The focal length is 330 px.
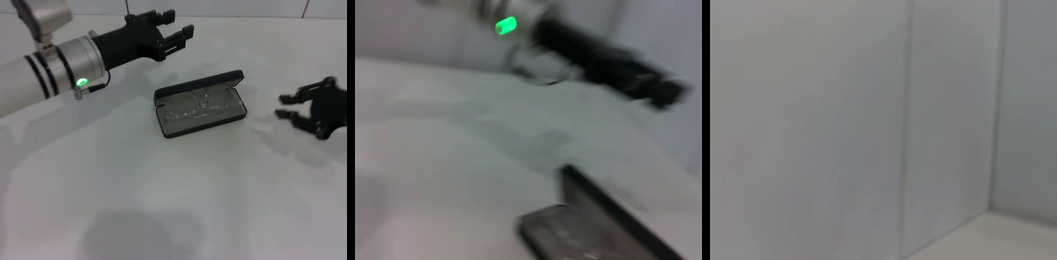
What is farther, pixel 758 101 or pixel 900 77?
pixel 900 77

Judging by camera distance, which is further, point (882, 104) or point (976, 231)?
point (976, 231)

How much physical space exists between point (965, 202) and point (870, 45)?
1.367ft

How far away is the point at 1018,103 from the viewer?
731 mm

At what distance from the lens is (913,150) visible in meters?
0.545

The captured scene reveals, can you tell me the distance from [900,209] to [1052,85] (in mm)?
433

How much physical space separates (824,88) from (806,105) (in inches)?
1.28

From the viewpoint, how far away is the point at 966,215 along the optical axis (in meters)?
0.711

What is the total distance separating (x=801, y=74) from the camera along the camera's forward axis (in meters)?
0.366

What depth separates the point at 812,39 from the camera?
37.2 centimetres

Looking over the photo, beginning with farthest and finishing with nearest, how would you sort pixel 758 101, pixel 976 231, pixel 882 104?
1. pixel 976 231
2. pixel 882 104
3. pixel 758 101

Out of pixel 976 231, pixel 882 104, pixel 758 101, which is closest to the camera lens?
pixel 758 101

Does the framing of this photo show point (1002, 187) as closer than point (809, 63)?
No

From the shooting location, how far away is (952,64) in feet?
2.009

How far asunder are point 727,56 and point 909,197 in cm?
35.3

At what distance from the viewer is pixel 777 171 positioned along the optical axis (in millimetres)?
363

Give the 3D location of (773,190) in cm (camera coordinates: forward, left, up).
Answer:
(36.4, 11.6, -6.5)

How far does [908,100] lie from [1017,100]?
329 millimetres

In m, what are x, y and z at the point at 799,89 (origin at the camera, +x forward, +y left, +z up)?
(0.366, 0.089, 0.047)

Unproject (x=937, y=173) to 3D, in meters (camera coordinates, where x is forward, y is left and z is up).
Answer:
(0.609, -0.107, -0.078)

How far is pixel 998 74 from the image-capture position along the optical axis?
2.442ft

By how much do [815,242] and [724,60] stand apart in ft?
0.777

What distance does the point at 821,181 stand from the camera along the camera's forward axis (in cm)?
40.9
